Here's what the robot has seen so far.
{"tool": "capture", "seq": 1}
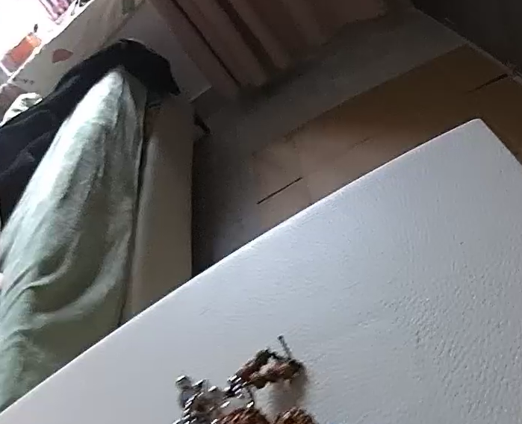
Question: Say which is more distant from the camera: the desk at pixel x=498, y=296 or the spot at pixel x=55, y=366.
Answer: spot at pixel x=55, y=366

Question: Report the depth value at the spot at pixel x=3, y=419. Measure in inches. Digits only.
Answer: 12.6

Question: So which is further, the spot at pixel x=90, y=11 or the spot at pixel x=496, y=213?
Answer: spot at pixel x=90, y=11

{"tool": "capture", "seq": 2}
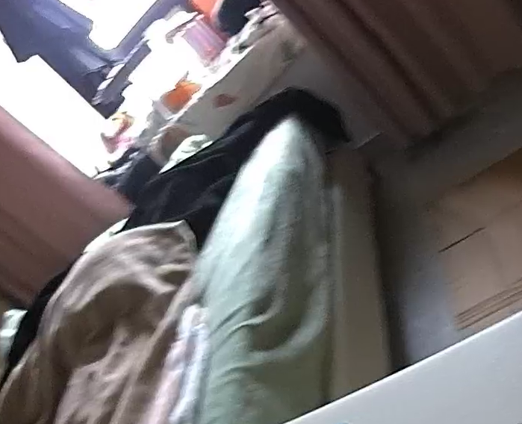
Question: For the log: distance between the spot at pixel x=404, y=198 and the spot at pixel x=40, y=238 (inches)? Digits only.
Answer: 62.1

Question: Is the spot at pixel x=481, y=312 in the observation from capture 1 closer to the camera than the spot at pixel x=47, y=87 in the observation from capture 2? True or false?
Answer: true

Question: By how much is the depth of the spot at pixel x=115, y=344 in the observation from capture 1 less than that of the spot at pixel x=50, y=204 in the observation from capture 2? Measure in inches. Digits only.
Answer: 62.6

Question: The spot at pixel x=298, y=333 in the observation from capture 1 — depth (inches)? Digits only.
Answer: 7.4

